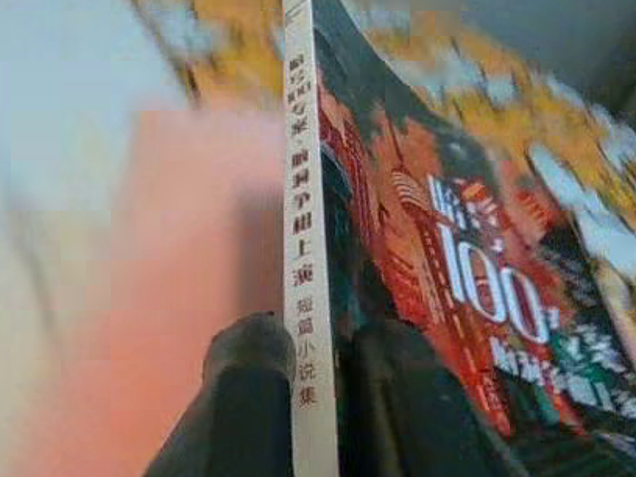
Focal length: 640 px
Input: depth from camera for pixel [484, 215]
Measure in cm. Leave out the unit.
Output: 22.1
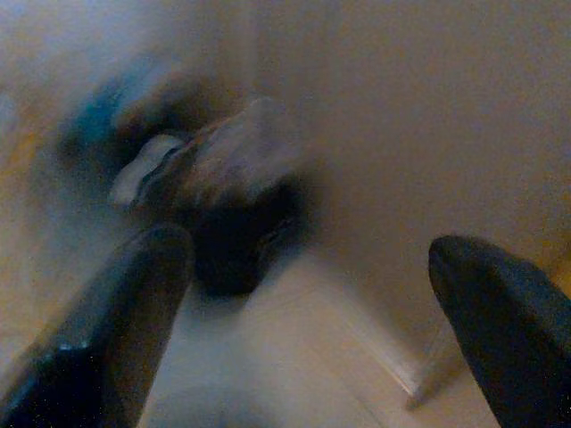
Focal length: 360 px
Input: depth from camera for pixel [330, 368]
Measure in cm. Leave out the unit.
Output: 82.2
